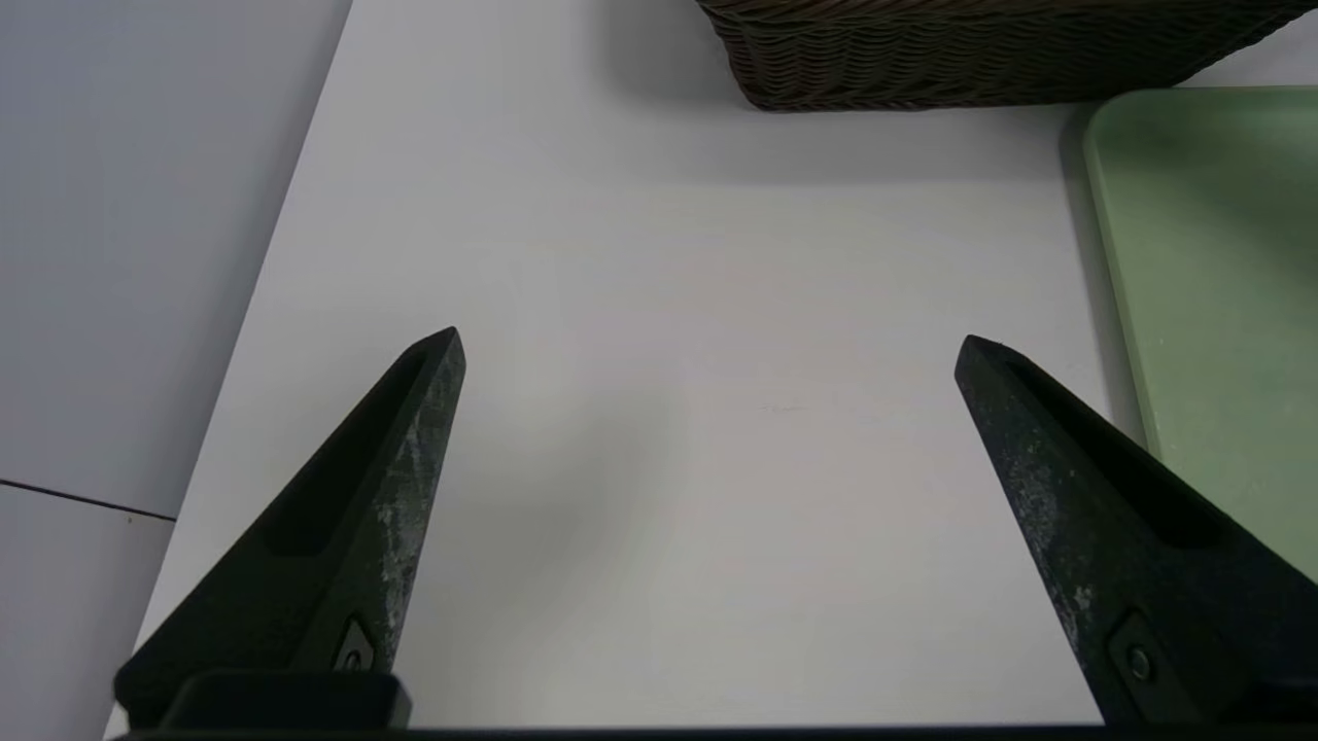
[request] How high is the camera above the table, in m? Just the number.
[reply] 0.284
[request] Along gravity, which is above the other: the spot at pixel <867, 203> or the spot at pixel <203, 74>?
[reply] spot at pixel <203, 74>
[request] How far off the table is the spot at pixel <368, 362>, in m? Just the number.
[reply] 0.000
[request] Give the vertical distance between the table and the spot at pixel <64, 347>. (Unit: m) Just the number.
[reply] 0.069
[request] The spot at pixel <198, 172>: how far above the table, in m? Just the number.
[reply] 0.047
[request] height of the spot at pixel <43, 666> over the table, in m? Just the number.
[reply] 0.021
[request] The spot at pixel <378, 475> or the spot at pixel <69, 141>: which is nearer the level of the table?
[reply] spot at pixel <69, 141>
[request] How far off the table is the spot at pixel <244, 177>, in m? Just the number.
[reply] 0.020
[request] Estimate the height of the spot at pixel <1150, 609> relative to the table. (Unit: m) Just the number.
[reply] 0.199
